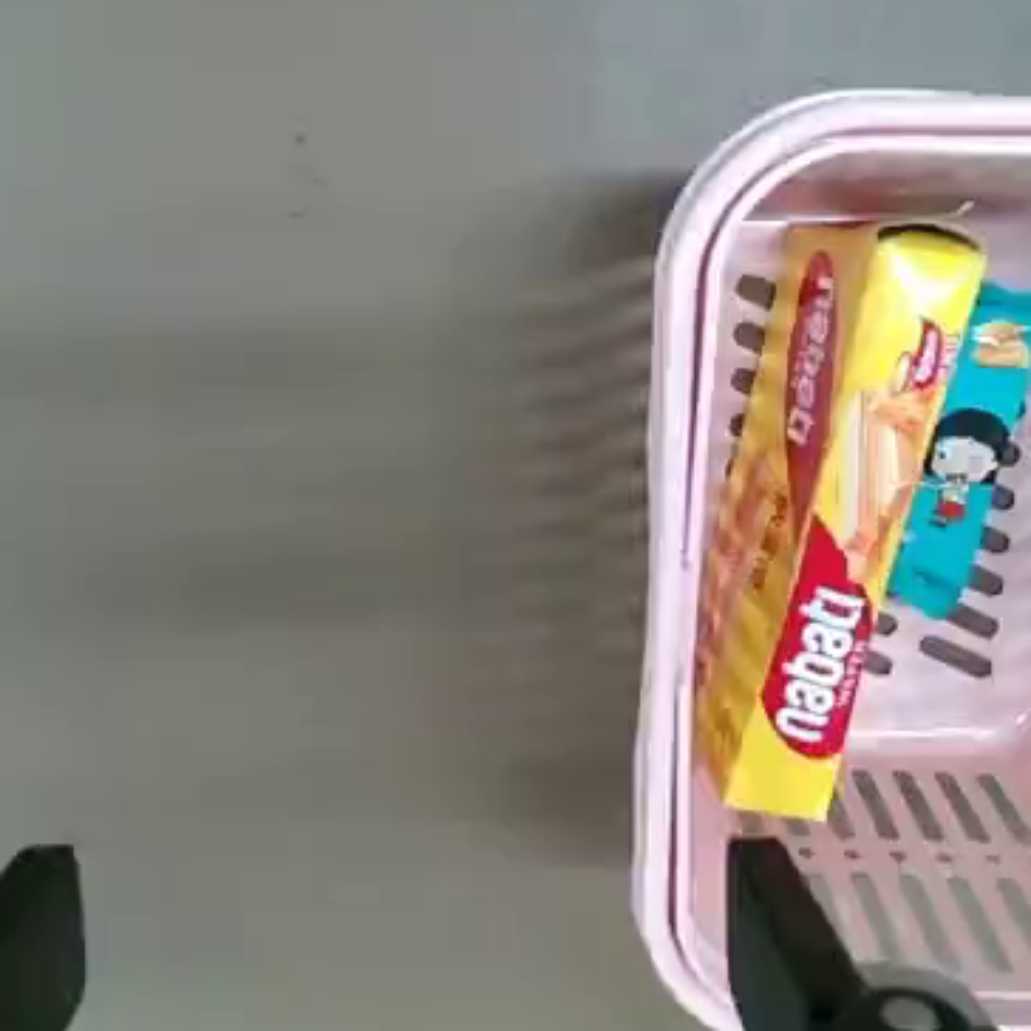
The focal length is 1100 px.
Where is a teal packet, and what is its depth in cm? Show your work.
Location: (1009, 329)
Opposite edges: (923, 613), (1022, 293)
Apparent size = sqrt((1022 - 923)**2 + (613 - 293)**2) = 335 px
Actual size ~ 12.5 cm
Distance from the camera = focal length * actual size / apparent size = 1100 * 12.5 / 335 = 41.0 cm
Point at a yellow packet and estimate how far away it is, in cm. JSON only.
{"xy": [876, 295], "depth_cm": 32.8}
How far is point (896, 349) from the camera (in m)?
0.33
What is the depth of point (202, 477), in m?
0.46
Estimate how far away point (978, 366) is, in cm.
39.1
